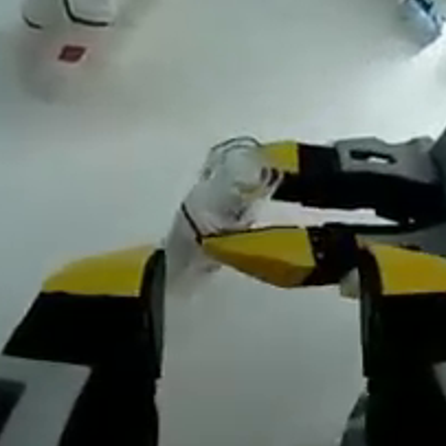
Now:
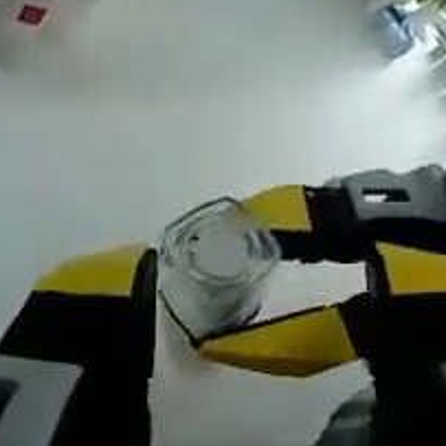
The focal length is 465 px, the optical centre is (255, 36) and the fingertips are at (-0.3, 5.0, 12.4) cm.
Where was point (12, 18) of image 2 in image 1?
[51, 58]
